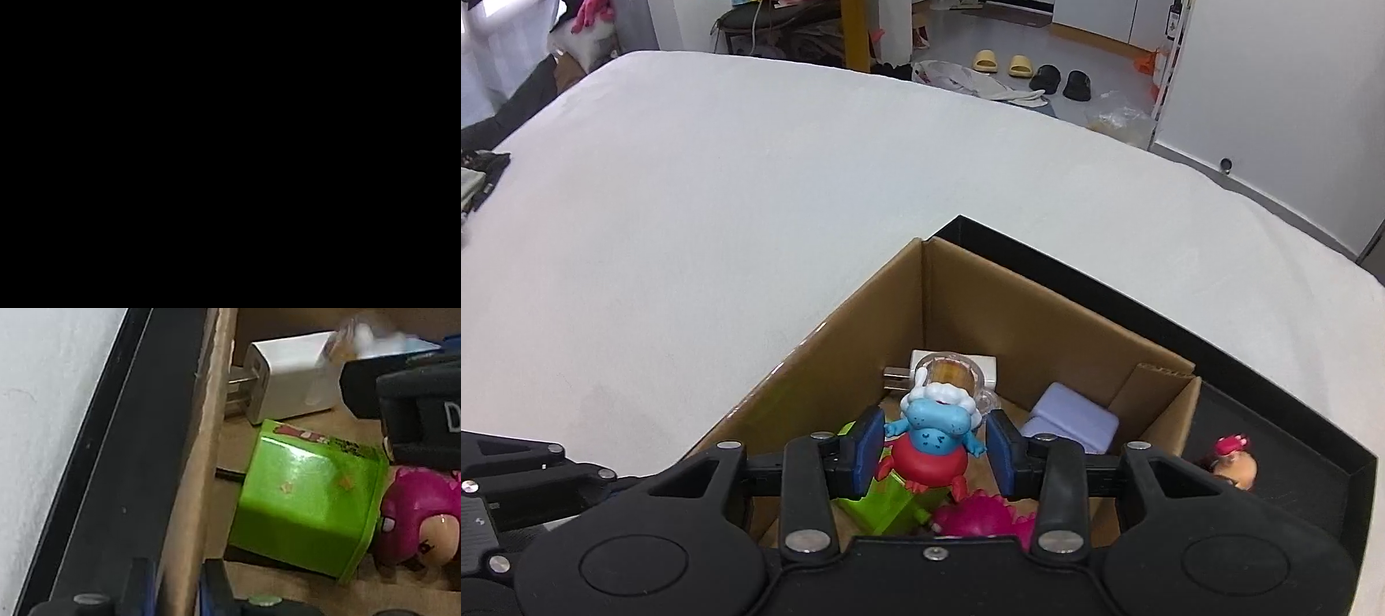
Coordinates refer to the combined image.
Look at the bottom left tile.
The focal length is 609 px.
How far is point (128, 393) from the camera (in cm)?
26.6
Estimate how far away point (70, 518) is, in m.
0.219
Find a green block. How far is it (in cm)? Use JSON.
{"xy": [301, 504], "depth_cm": 18.1}
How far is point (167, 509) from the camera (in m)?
0.233
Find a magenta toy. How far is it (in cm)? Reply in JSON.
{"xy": [444, 525], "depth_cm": 19.8}
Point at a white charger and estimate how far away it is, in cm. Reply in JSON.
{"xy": [285, 378], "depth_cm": 22.3}
